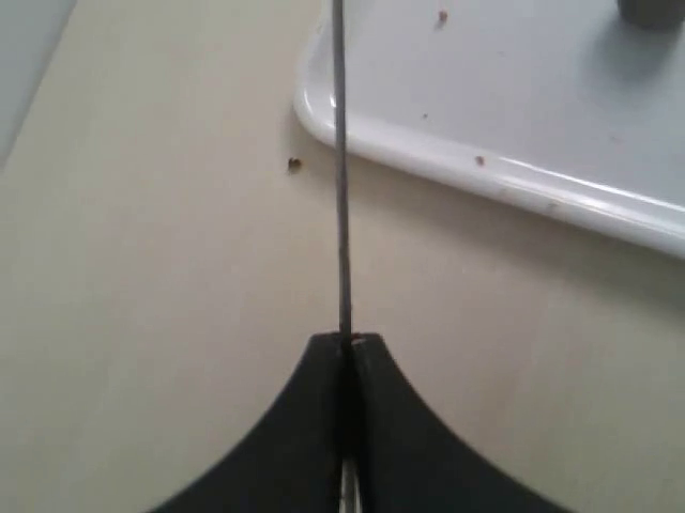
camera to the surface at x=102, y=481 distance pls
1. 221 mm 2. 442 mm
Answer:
1
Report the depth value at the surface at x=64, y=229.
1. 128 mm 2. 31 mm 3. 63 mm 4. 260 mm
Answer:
4
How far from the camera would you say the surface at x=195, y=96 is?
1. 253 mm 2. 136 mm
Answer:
1
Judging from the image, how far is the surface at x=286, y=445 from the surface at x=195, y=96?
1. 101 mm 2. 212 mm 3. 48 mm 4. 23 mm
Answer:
2
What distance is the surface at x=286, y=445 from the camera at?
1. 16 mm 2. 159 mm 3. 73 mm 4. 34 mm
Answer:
3
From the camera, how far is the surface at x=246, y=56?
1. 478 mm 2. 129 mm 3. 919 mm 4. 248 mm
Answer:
4
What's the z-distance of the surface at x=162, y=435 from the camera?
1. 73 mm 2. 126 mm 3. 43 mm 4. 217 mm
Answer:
4
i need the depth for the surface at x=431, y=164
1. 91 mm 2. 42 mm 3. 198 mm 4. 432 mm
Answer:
3
